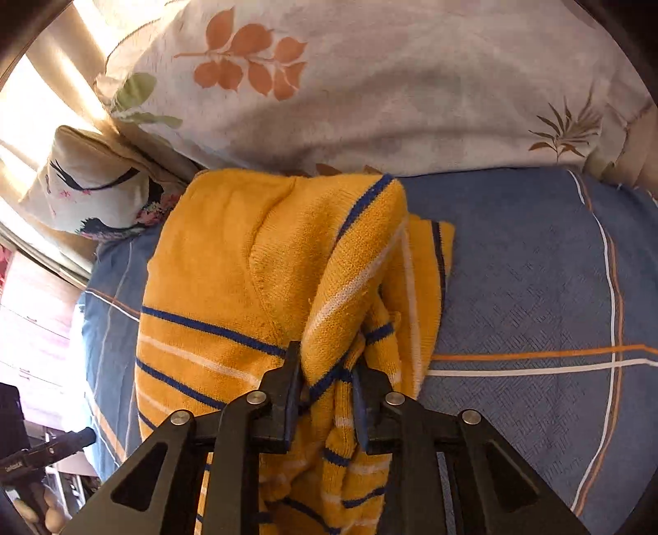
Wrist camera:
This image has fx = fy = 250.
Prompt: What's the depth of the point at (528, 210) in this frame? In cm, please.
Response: 13.3

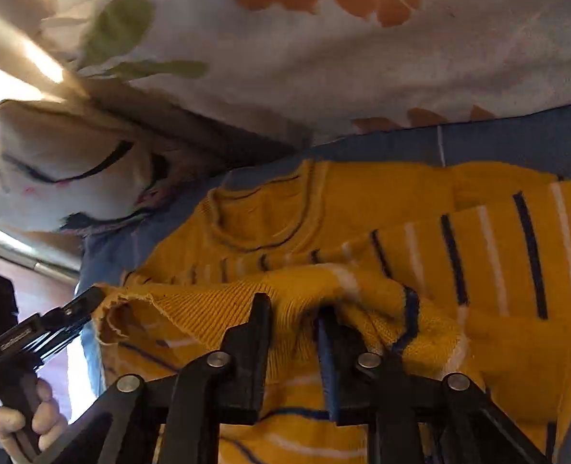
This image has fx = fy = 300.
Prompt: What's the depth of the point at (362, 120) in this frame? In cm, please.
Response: 19.9

